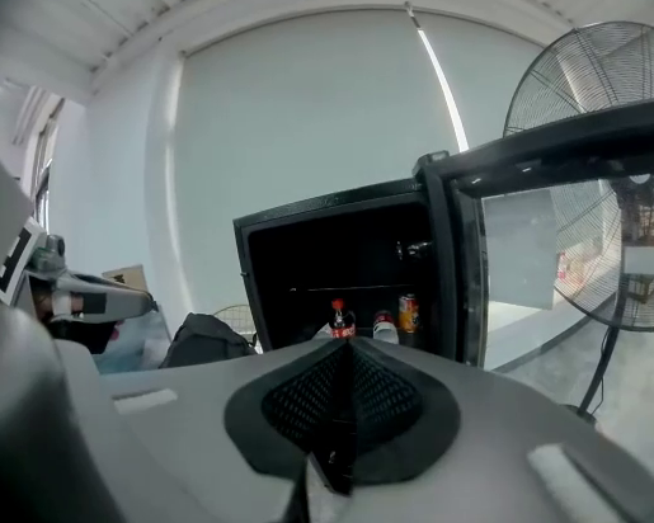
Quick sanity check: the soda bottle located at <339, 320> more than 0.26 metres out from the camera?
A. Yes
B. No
A. Yes

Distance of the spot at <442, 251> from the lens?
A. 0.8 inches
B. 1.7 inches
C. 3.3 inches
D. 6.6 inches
D. 6.6 inches

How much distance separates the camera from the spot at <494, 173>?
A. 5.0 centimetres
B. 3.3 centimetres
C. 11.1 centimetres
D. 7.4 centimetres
C. 11.1 centimetres

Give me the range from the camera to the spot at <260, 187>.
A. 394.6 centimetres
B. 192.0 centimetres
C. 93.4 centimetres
C. 93.4 centimetres

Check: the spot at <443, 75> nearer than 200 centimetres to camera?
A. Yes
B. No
A. Yes

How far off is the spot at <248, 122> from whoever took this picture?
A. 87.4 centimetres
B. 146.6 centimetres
A. 87.4 centimetres

